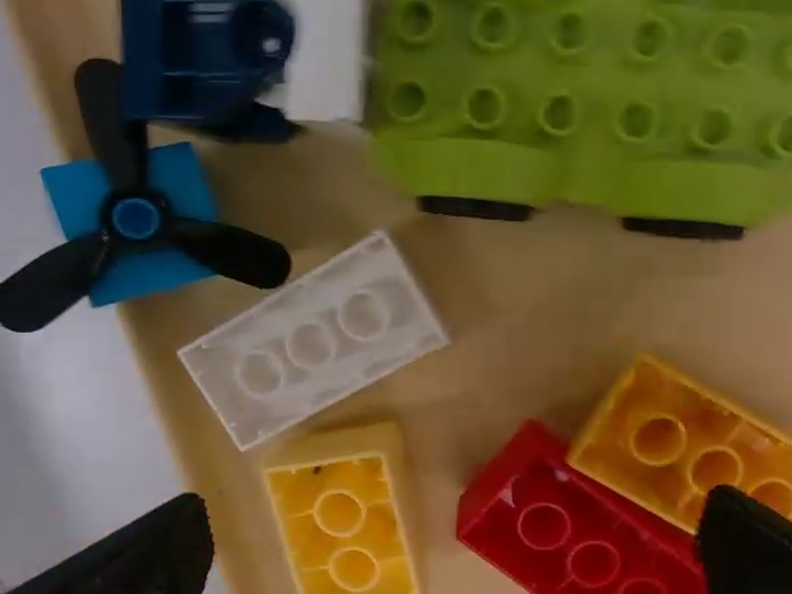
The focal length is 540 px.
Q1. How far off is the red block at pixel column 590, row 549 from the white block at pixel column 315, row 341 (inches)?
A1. 3.6 in

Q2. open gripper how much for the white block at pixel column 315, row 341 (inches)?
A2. 1.3 in

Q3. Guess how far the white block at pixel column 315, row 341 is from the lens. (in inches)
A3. 5.8 in

